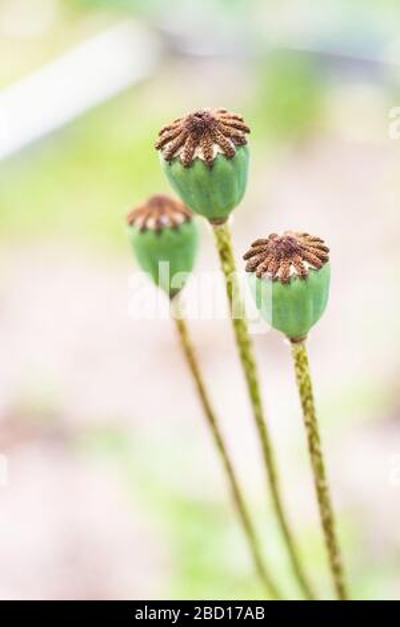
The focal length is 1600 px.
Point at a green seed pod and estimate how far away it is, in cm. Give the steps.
Pixel: (207, 160)
Edge pixels: (196, 111), (219, 223)
Size in the image = √((219 - 196)² + (223 - 111)²) = 114 px
True size ≈ 2.1 cm
Depth = focal length × true size / size in the image = 1600 × 2.1 / 114 = 29.5 cm
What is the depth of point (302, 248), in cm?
29.9
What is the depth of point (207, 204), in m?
0.303
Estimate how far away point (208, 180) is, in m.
0.300
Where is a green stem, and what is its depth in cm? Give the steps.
Pixel: (256, 396)
Edge pixels: (216, 226), (307, 596)
Size in the image = √((307 - 216)² + (596 - 226)²) = 381 px
True size ≈ 7.6 cm
Depth = focal length × true size / size in the image = 1600 × 7.6 / 381 = 31.9 cm
